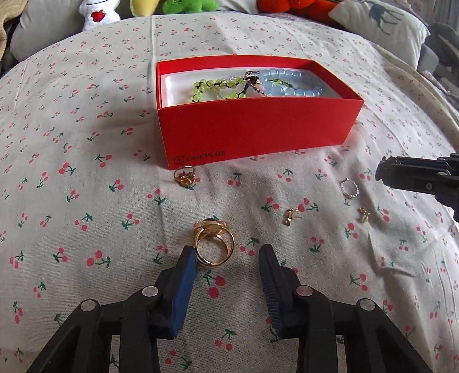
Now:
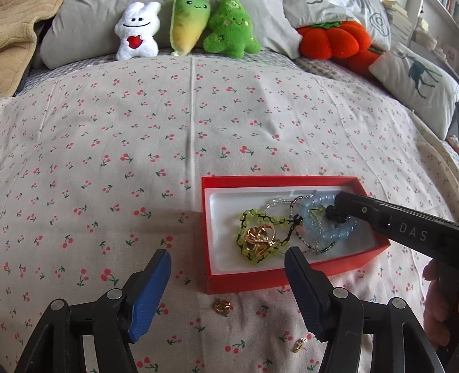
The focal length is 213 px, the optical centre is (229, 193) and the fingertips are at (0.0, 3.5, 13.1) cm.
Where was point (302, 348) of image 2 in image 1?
[295, 220]
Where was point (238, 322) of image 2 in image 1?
[208, 194]
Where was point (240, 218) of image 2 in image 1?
[196, 85]
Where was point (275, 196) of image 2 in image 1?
[233, 75]
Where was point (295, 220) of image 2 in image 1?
[250, 77]
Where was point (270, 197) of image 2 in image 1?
[227, 76]
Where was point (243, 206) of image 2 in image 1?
[200, 79]
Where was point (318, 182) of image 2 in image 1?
[275, 63]
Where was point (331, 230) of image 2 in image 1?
[294, 89]
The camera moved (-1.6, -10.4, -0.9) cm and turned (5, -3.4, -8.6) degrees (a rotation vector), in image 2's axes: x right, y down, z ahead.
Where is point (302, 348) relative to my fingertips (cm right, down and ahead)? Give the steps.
Match in image 1: (295, 220)
Lens distortion: too large to triangulate
Estimated depth ≈ 15.1 cm
Right of the camera ≈ 6.8 cm
Down from the camera ≈ 14.5 cm
Offset = (right, down, depth) − fingertips = (6.8, 14.5, 15.1) − (0.0, 3.5, 13.1) = (6.8, 11.0, 2.0) cm
Between the fingers? no
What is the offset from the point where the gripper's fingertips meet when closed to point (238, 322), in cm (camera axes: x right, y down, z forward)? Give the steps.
Match in image 1: (208, 194)
Lens distortion: too large to triangulate
Estimated depth ≈ 16.6 cm
Right of the camera ≈ 0.8 cm
Down from the camera ≈ 11.6 cm
Offset = (right, down, depth) − fingertips = (0.8, 11.6, 16.6) − (0.0, 3.5, 13.1) = (0.8, 8.1, 3.5) cm
Between the fingers? no
